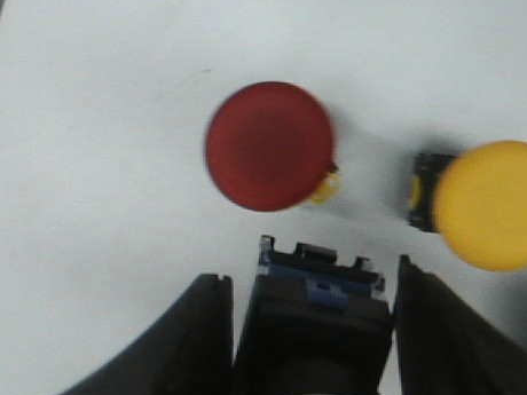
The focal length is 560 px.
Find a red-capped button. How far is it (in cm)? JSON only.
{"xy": [269, 142], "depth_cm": 15.9}
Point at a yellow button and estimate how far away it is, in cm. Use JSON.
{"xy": [503, 197], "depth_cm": 15.7}
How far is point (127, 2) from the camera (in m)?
0.233
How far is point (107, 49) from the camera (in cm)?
23.4
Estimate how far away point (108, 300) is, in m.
0.240
